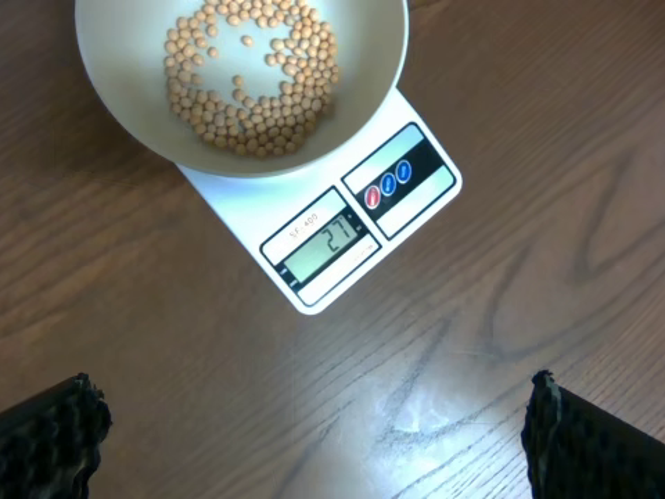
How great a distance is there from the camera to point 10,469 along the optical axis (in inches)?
2.74

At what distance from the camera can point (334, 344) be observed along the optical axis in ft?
1.067

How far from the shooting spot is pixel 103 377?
305 millimetres

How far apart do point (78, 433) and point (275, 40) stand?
10.23 inches

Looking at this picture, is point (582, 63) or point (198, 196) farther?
point (582, 63)

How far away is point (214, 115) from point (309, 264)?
11.4 cm

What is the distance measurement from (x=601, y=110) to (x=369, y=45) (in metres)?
0.213

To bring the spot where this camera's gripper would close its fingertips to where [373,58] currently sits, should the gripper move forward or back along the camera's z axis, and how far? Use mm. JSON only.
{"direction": "forward", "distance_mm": 167}

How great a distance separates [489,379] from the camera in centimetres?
33.8

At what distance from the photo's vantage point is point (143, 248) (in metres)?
0.312

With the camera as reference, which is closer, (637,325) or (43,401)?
(43,401)

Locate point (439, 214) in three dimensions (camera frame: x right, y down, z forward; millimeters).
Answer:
(80, -26, 339)

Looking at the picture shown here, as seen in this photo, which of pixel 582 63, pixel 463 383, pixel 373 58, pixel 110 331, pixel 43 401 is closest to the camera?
pixel 43 401

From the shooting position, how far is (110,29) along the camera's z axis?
0.763ft

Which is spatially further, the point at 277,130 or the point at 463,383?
the point at 463,383

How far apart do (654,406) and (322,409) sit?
259 mm

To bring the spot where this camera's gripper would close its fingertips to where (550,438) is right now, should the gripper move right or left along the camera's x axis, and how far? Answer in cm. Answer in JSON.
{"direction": "right", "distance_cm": 4.7}

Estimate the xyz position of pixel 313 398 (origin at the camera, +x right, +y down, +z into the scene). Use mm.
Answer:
(-14, 106, 322)

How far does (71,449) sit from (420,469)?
0.294m

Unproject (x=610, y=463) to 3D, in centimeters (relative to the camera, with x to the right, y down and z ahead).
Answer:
(4.5, 3.5, 7.4)

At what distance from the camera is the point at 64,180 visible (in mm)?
308

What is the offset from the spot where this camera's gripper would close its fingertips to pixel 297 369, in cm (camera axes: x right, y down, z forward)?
(-2.2, 5.2, 22.6)

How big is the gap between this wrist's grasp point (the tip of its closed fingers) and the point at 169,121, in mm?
224

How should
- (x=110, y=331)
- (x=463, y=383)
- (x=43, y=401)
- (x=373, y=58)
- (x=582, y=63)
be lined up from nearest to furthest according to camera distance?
1. (x=43, y=401)
2. (x=373, y=58)
3. (x=110, y=331)
4. (x=463, y=383)
5. (x=582, y=63)

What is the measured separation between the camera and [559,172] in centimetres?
35.2

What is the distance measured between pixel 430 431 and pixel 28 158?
34.6cm

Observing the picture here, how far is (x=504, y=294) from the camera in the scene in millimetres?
342
